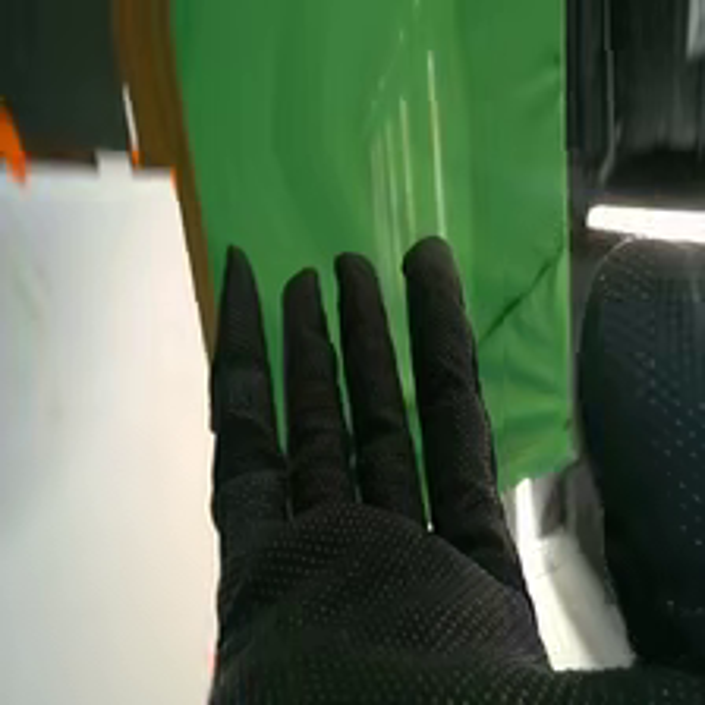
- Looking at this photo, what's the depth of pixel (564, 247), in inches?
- Around 53.6in.
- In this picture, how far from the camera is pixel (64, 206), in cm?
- Around 23.3cm.
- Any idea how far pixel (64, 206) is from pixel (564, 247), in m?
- Around 1.516m.
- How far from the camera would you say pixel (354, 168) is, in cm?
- Around 127.5cm.
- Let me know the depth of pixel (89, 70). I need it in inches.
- Around 10.8in.
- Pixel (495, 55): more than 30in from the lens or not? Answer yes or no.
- Yes.
